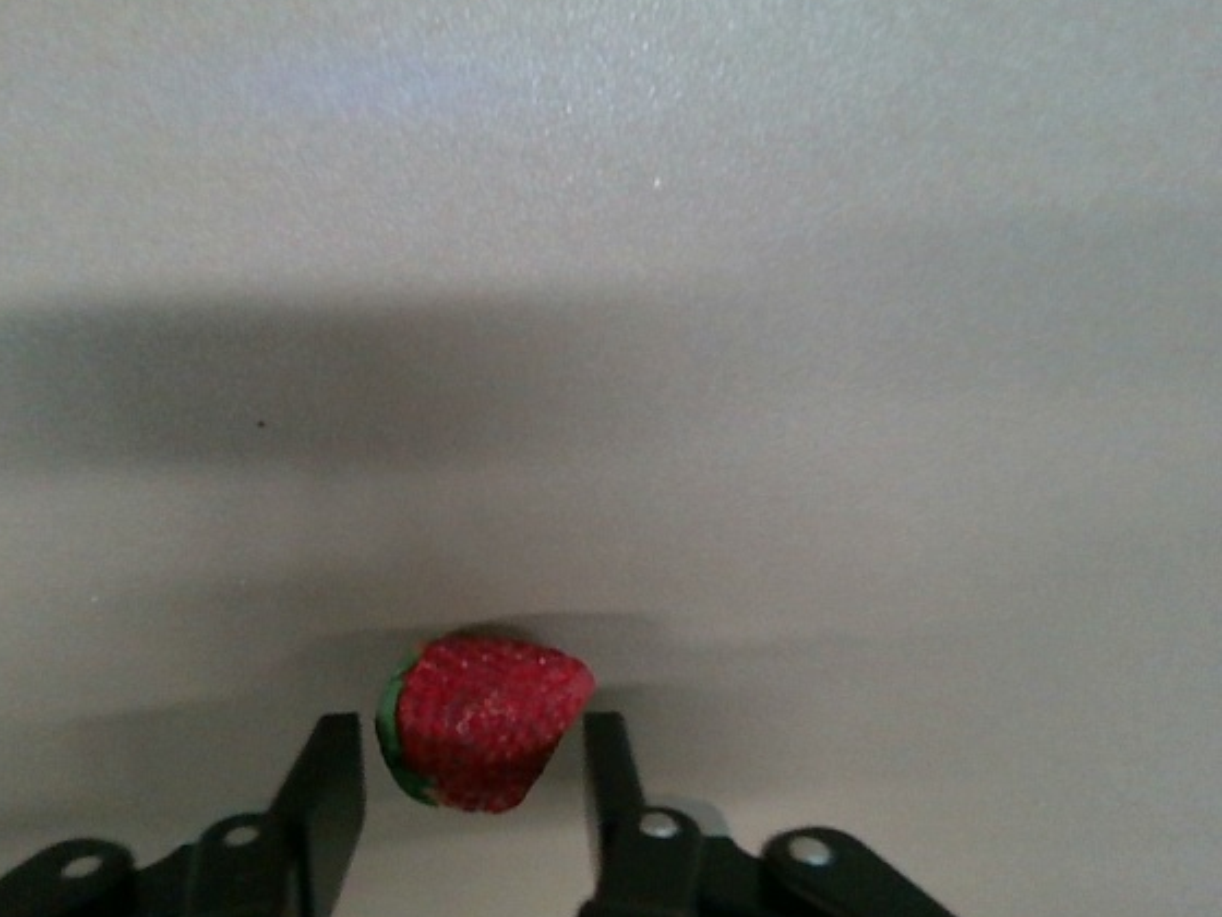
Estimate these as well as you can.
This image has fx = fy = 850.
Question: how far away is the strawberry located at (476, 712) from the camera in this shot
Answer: 139 millimeters

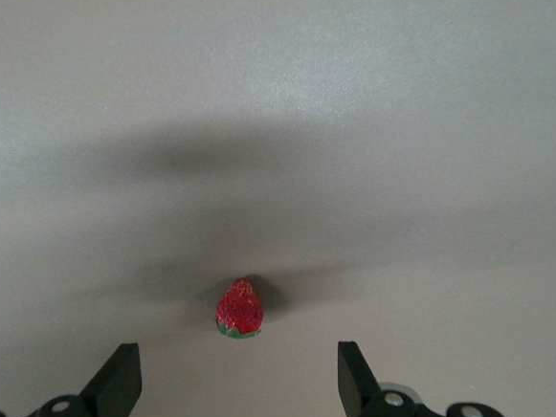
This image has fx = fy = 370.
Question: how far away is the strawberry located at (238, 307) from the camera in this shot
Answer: 237 millimeters

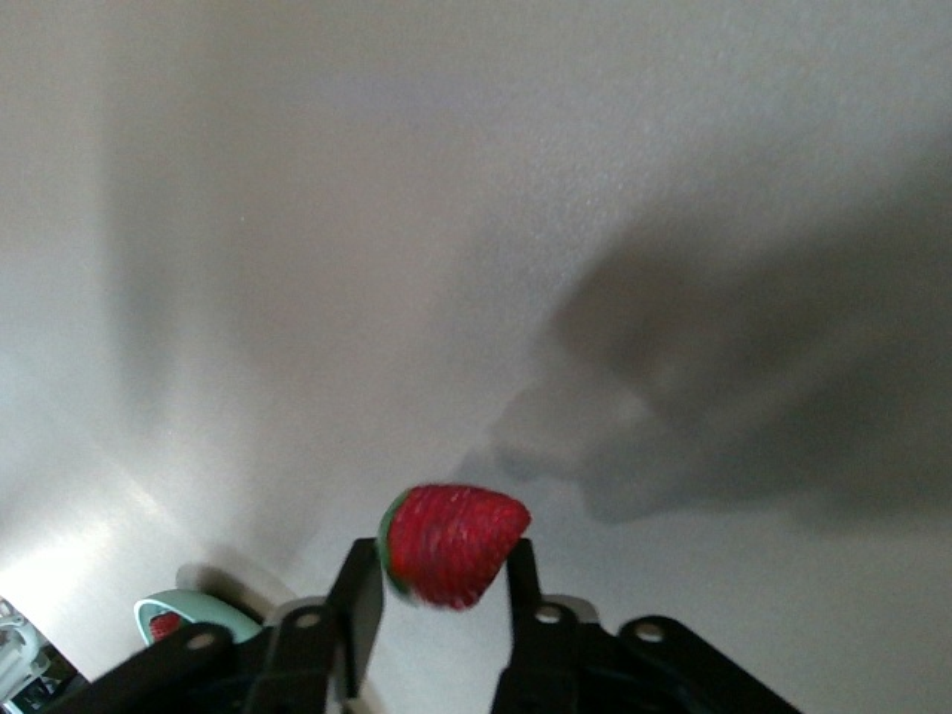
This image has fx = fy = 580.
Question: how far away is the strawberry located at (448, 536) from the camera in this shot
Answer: 139 millimeters

